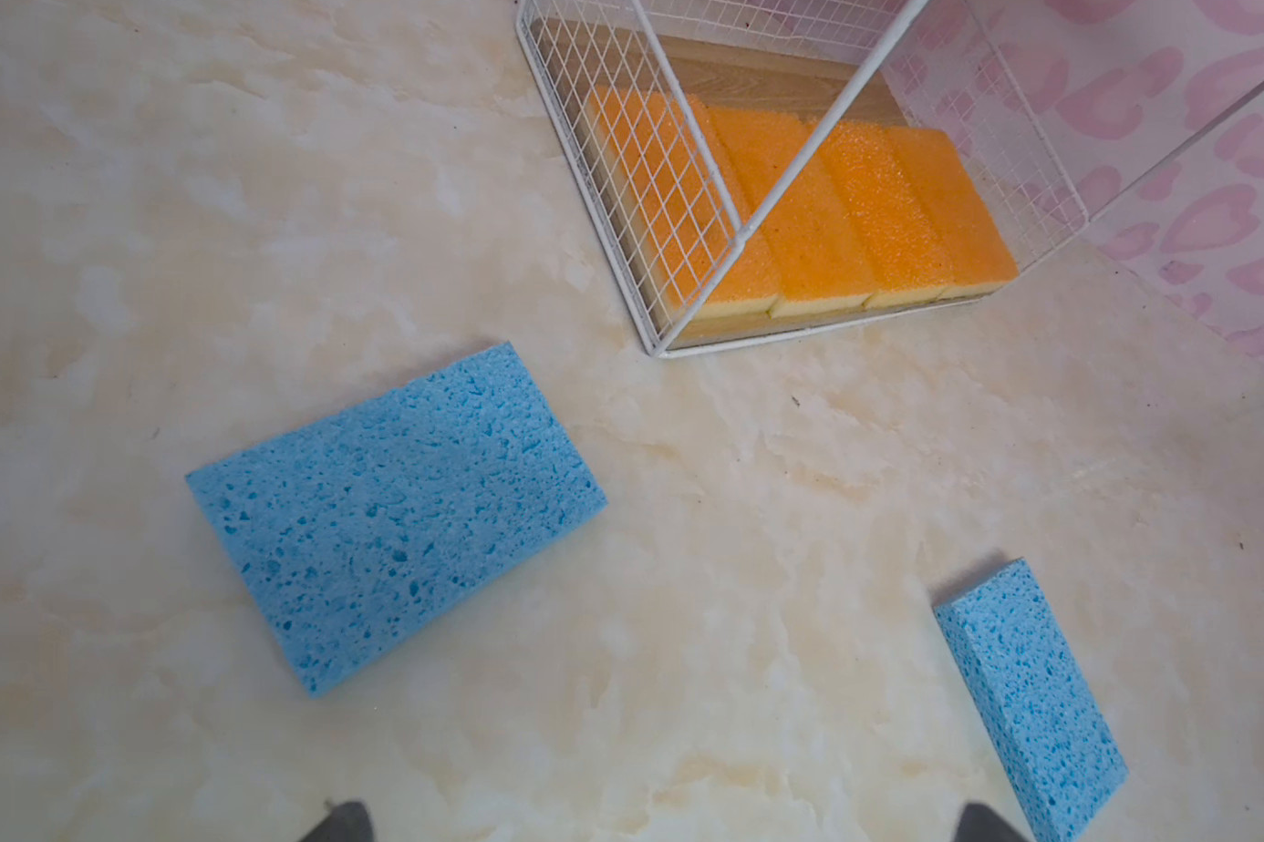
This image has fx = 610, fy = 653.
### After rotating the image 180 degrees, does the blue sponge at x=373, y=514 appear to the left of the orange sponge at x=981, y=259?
no

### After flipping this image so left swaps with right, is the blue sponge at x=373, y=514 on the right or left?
right

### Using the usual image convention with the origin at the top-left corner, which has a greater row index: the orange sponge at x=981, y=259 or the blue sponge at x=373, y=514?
the blue sponge

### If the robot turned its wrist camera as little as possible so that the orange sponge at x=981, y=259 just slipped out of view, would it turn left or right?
left

